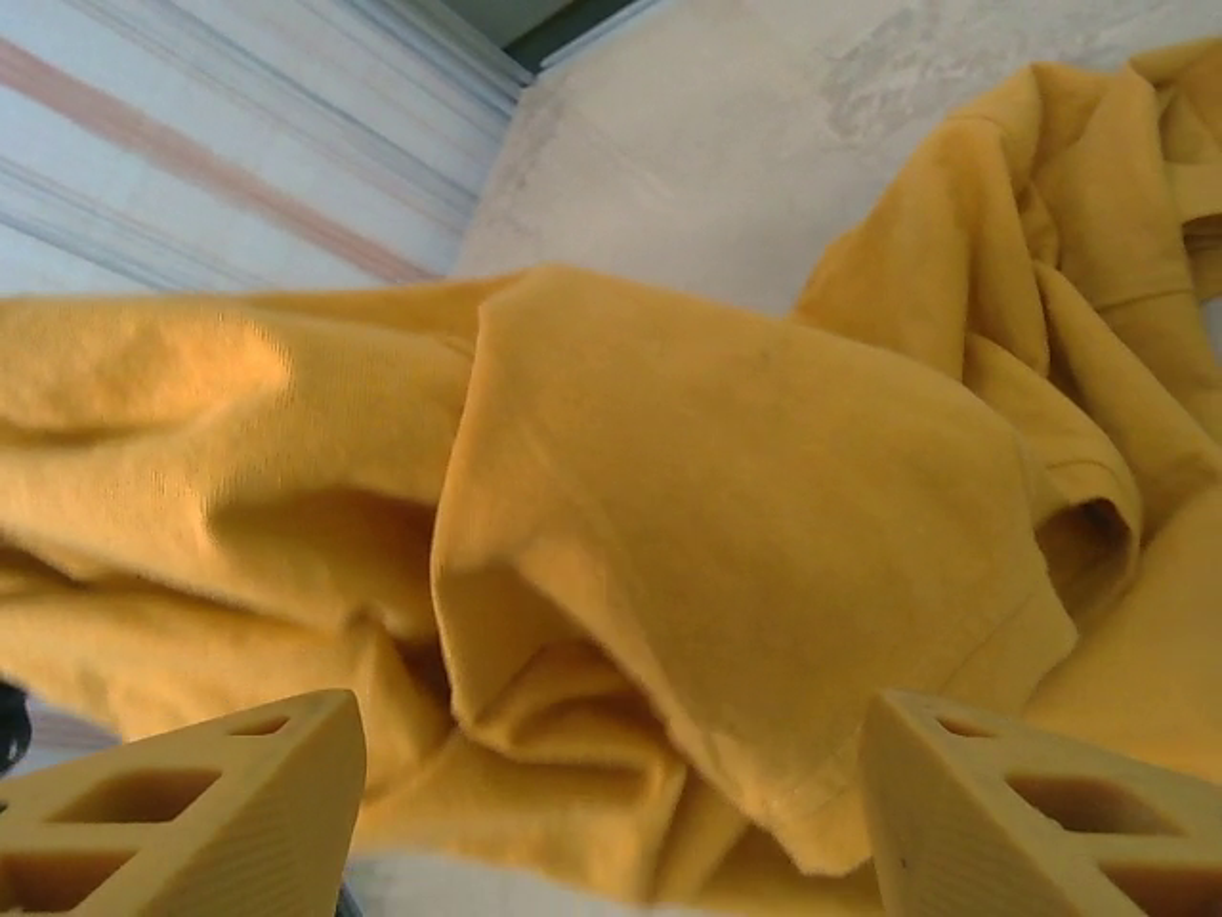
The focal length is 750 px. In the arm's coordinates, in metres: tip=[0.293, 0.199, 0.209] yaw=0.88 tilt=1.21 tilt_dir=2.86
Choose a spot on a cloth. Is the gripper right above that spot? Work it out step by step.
Cloth: at (375, 459)
Going straight down, the gripper lands at: (1131, 843)
Offset right in the picture ≈ -0.020 m
Offset up in the picture ≈ 0.037 m
Picture right, in the arm's axes = (cos(yaw), sin(yaw)) = (cos(0.88), sin(0.88)) = (0.637, 0.771)
Picture up, in the arm's axes = (-sin(yaw), cos(yaw)) = (-0.771, 0.637)
Move = offset right · picture right + offset up · picture up = -0.020 · (0.637, 0.771) + 0.037 · (-0.771, 0.637) = (-0.041, 0.008) m
Target = tip + move = (0.293, 0.199) + (-0.041, 0.008) = (0.252, 0.207) m
Length of the move = √((-0.041)² + 0.008²) = 0.042 m
Lined up (within 0.02 m)? 0.042 ≥ 0.02, so no
